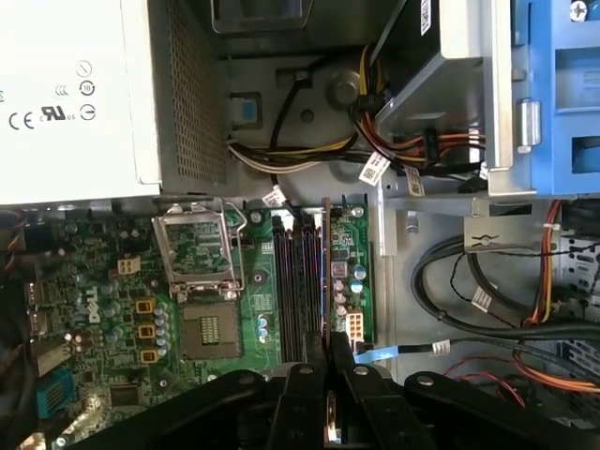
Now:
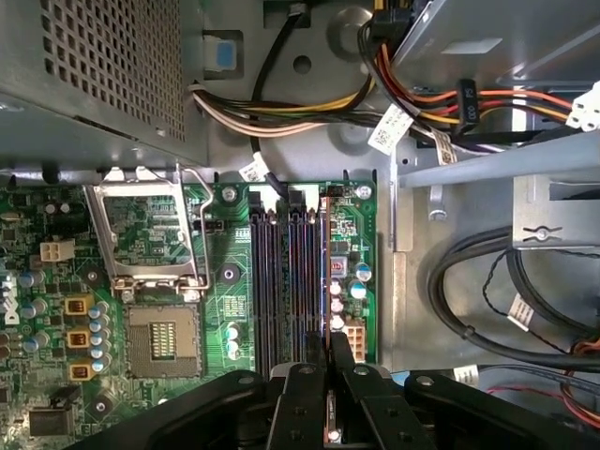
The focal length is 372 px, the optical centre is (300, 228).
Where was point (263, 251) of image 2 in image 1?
[284, 260]
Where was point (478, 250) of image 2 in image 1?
[446, 253]
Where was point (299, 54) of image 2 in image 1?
[304, 108]
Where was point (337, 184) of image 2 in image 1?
[338, 206]
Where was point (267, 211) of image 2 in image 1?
[286, 230]
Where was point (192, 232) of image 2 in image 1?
[230, 248]
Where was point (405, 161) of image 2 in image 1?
[388, 186]
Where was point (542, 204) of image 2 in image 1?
[484, 219]
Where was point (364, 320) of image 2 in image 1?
[362, 309]
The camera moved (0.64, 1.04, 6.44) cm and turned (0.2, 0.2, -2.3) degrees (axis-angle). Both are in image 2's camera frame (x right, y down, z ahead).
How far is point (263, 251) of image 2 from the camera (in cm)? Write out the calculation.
In image 1: (284, 260)
Lens distortion: small
With the camera's turn undone = (284, 260) rotated by (-0.2, -0.2, 2.3) degrees = (281, 261)
Disparity in x = 281 - 263 = 18 px
Pixels from centre = 281 - 300 = -19 px
Depth = (focal length * move right - pixels from centre * move ahead) / disparity = (372 * 0.64 - (-19) * 6.44) / 18 = (238.08 - (-122.36)) / 18 = 360.44 / 18 = 20.0 cm
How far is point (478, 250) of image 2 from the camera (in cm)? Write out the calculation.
In image 1: (446, 253)
Lens distortion: small
With the camera's turn undone = (446, 253) rotated by (-0.2, -0.2, 2.3) degrees = (443, 260)
Disparity in x = 443 - 478 = -35 px
Pixels from centre = 443 - 300 = 143 px
Depth = (focal length * move right - pixels from centre * move ahead) / disparity = (372 * 0.64 - 143 * 6.44) / (-35) = (238.08 - 920.92) / (-35) = -682.84 / (-35) = 19.5 cm
